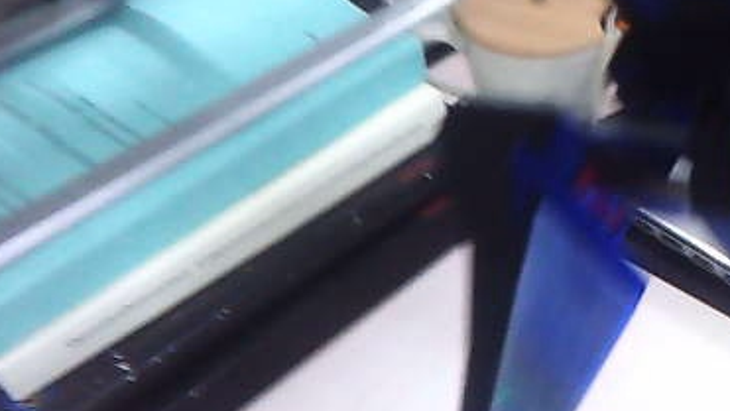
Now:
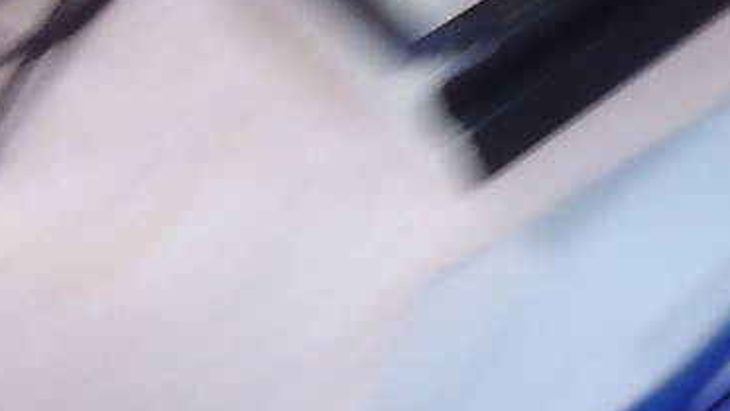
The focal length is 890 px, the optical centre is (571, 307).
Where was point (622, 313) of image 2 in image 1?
out of view
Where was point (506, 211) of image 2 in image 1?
out of view
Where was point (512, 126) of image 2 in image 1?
out of view
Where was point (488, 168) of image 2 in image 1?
out of view
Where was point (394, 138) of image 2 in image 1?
out of view
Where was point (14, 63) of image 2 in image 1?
out of view
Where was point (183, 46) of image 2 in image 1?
out of view
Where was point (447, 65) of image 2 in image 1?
out of view
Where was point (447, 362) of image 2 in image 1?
out of view
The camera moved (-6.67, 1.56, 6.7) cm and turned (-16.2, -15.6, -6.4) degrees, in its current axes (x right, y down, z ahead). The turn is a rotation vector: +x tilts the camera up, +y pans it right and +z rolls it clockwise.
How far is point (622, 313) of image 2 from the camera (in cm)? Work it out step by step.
Match in image 1: out of view, so can't triangulate
Depth by eye ≈ 31.8 cm
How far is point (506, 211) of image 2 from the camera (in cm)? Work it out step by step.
Match in image 1: out of view, so can't triangulate
Depth by eye ≈ 35.5 cm
